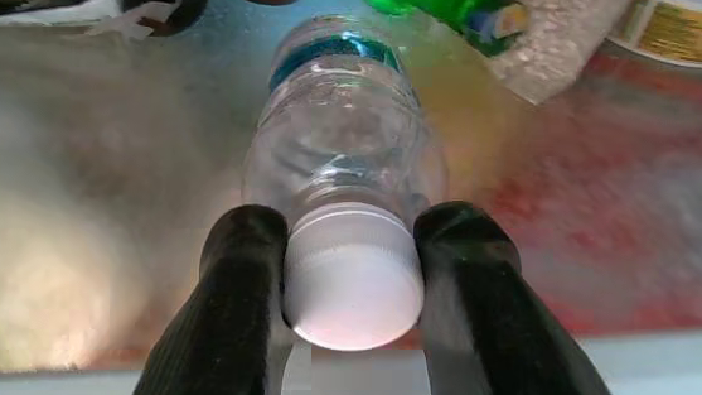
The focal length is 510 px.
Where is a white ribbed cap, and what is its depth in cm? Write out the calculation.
Position in the image: (354, 283)
Endpoints: (354, 202), (354, 350)
Apparent size = 350 − 202 = 148 px
Physical size ≈ 2.7 cm
Depth = focal length × physical size ÷ apparent size = 510 × 2.7 ÷ 148 = 9.3 cm
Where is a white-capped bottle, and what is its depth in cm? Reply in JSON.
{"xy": [345, 158], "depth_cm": 12.5}
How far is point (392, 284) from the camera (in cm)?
8.8
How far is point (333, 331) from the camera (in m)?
0.091
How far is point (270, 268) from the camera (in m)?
0.079
